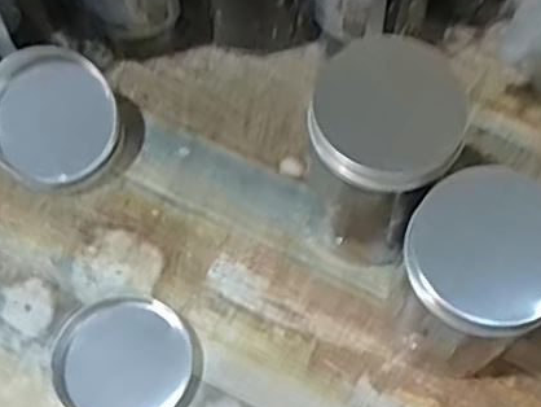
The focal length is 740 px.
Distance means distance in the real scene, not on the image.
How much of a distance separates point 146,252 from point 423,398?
0.235 meters

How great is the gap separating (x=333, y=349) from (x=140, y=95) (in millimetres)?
263

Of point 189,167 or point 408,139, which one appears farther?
point 189,167

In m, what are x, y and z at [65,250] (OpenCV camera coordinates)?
(-0.154, 0.037, 0.568)

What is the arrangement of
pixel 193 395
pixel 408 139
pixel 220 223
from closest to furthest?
pixel 408 139 → pixel 193 395 → pixel 220 223

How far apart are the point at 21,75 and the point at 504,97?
0.378 metres

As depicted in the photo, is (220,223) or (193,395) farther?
(220,223)

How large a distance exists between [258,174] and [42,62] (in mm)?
176

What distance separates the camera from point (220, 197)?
582 millimetres

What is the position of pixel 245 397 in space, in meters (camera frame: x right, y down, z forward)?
(-0.018, 0.138, 0.517)

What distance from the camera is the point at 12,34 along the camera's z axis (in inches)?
22.37

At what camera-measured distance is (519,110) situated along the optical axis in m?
0.605

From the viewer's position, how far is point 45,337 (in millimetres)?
543

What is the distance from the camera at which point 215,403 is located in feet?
1.694

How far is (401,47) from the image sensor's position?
1.459 feet

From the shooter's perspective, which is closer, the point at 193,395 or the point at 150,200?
the point at 193,395

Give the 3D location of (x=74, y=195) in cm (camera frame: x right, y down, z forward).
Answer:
(-15.1, -0.5, 58.6)

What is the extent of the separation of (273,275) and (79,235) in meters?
0.151

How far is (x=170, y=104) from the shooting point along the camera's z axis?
2.027 feet

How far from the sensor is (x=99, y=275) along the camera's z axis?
56.2 cm

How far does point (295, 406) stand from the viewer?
51.0 cm

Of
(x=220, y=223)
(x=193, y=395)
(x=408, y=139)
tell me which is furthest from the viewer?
(x=220, y=223)

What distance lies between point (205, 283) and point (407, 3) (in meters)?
0.259
